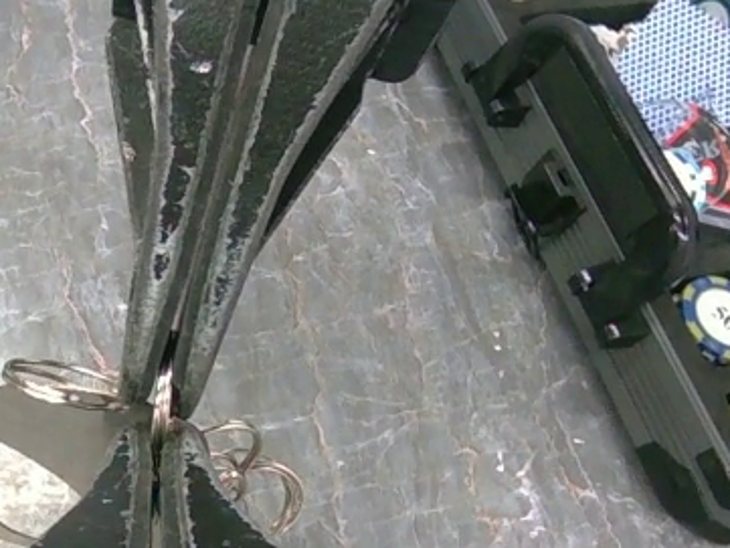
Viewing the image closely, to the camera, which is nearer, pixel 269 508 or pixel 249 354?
pixel 269 508

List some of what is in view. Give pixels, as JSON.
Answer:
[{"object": "keyring", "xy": [61, 389]}]

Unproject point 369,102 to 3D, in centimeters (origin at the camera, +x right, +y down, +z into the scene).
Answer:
(-0.1, -9.2, 49.3)

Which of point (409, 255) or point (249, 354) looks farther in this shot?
point (409, 255)

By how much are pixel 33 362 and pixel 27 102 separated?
0.147 m

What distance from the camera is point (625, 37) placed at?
0.502 meters

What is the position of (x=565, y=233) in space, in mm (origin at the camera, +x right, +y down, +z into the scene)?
(89, -18, 437)

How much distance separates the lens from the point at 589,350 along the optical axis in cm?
43.0

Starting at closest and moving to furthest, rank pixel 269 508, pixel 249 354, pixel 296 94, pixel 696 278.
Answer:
pixel 296 94, pixel 269 508, pixel 249 354, pixel 696 278

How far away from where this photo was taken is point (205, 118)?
0.121m

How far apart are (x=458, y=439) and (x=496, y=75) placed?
0.563 ft

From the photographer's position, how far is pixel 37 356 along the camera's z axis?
36.0 cm

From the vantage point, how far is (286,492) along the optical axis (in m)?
0.368

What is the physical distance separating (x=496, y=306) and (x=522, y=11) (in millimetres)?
149

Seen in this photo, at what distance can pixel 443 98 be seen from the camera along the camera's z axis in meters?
0.511

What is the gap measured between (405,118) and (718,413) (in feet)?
0.701

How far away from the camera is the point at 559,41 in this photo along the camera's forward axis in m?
0.414

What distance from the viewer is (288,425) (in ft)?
1.259
